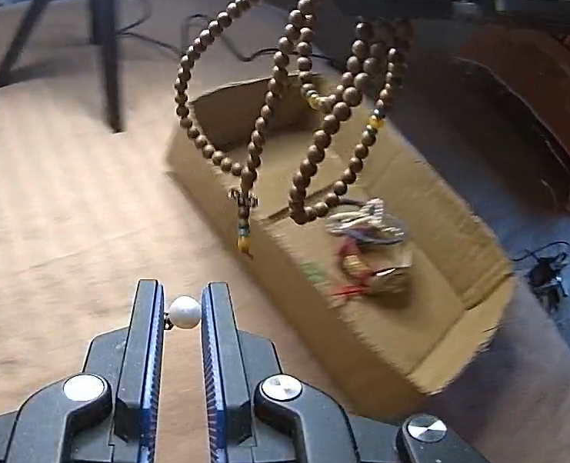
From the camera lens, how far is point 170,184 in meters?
0.36

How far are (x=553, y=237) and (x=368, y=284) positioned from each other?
1.14 meters

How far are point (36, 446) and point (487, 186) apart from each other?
1.33 meters

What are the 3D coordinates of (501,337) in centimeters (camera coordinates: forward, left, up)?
(40.3, -20.5, -10.1)

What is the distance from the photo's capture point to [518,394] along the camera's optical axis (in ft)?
1.21

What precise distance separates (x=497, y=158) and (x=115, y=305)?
4.437 feet

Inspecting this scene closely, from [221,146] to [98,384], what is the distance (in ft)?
1.09

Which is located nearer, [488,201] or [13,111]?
[13,111]

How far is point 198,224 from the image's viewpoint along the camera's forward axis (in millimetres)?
344

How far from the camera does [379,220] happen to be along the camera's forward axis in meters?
0.41

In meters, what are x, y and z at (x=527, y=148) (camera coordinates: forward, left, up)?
(1.517, -0.878, 0.259)

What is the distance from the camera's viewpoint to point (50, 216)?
0.30 meters

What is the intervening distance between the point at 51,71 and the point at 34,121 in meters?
0.07

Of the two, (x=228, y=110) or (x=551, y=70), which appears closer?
(x=228, y=110)

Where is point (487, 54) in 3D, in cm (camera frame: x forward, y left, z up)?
(152.8, -76.4, 60.1)

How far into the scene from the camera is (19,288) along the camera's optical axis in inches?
10.11

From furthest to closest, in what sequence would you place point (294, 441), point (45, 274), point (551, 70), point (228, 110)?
point (551, 70)
point (228, 110)
point (45, 274)
point (294, 441)

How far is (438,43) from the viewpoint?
1798 millimetres

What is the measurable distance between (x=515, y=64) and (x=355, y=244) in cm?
146.9

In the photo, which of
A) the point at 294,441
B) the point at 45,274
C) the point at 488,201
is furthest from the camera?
the point at 488,201

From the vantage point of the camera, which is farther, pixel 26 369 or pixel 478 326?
pixel 478 326

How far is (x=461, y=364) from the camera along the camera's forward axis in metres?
0.28

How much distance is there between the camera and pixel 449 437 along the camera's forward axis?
7.6cm
